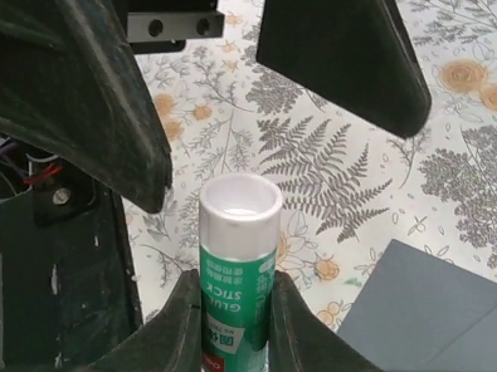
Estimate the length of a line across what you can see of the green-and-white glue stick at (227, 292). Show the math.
Real span ≈ 1.7 cm
Opposite edges: (202, 292), (268, 294)
Span in the image = √((268 - 202)² + (294 - 292)²) = 66 px
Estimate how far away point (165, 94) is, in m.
0.537
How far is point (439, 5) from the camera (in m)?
0.492
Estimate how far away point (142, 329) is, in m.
0.098
